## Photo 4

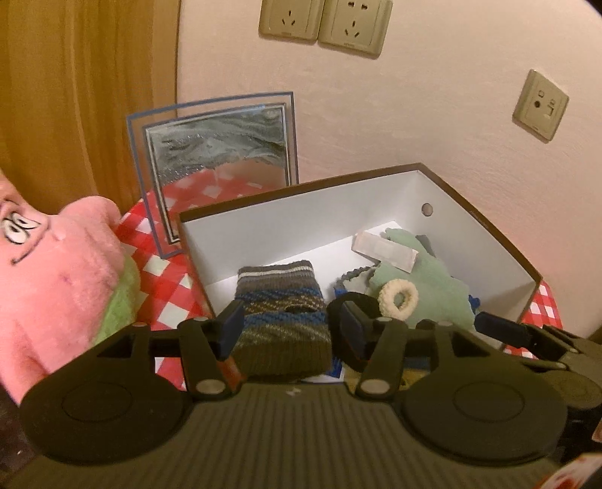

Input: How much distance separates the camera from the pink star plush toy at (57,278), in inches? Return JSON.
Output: {"value_in": 5.7}
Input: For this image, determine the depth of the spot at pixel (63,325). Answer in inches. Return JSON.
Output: {"value_in": 5.6}
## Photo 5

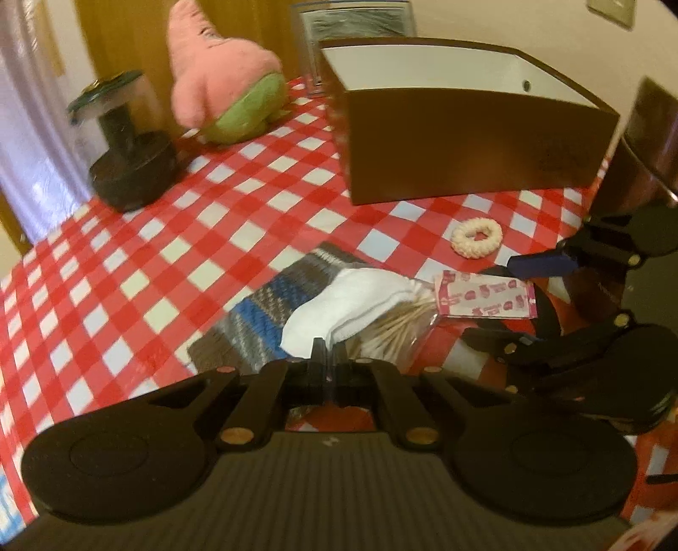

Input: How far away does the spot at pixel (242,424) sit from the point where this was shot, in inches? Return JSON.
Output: {"value_in": 2.5}
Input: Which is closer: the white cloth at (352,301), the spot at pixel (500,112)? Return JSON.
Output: {"value": "white cloth at (352,301)"}
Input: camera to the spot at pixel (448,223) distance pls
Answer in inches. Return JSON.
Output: {"value_in": 11.1}
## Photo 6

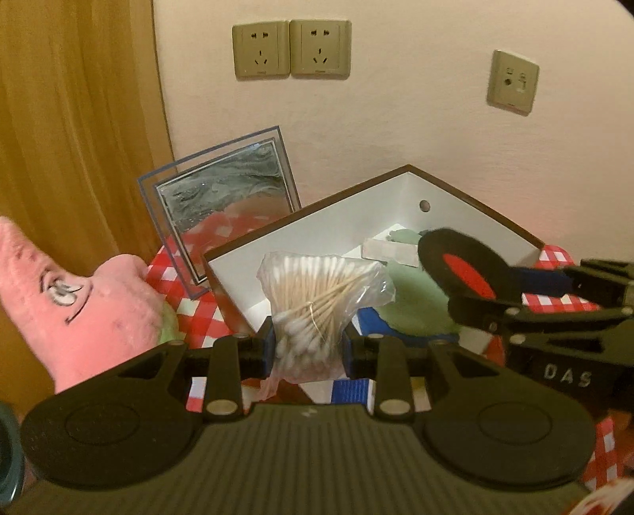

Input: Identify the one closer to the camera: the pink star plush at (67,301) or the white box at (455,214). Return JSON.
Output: {"value": "pink star plush"}
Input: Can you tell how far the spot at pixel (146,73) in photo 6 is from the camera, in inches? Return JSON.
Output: {"value_in": 13.6}
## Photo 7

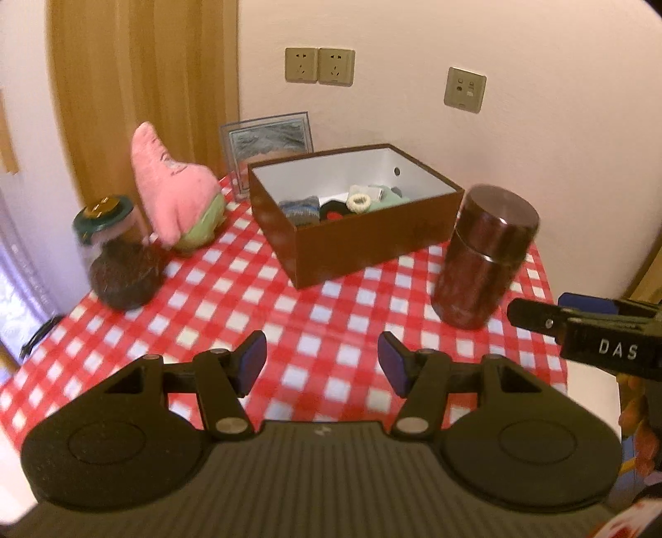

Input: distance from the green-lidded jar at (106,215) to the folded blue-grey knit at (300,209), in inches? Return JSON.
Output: {"value_in": 13.0}
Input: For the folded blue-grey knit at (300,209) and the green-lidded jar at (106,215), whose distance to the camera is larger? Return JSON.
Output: {"value": "folded blue-grey knit"}
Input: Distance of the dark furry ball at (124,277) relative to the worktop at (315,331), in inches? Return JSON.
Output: {"value_in": 11.5}
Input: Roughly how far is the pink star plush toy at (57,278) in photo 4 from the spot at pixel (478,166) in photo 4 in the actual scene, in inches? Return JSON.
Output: {"value_in": 20.2}
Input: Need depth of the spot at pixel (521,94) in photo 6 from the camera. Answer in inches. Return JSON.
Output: {"value_in": 12.6}
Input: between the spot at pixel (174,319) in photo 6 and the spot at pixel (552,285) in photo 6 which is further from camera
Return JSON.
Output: {"value": "spot at pixel (174,319) in photo 6"}
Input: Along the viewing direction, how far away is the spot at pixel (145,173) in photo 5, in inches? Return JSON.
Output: {"value_in": 12.1}
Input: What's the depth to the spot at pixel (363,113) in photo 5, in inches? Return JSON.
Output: {"value_in": 8.9}
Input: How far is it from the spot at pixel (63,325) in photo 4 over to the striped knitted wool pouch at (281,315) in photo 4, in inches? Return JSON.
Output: {"value_in": 7.3}
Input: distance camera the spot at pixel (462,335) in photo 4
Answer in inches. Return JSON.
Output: {"value_in": 3.0}
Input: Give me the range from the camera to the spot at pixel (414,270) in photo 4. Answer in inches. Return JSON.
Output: {"value_in": 13.2}
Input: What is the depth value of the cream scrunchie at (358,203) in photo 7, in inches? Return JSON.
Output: {"value_in": 22.6}
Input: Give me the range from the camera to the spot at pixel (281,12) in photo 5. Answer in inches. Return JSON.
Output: {"value_in": 17.7}
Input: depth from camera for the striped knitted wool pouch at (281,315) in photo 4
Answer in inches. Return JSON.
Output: {"value_in": 9.7}
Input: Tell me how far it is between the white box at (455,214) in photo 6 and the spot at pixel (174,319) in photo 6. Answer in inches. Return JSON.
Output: {"value_in": 15.8}
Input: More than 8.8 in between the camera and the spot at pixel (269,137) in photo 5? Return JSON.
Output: {"value": true}
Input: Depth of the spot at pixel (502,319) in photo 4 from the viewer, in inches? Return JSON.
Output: {"value_in": 7.0}
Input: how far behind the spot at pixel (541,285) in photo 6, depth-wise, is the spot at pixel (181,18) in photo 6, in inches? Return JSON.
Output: {"value_in": 6.3}
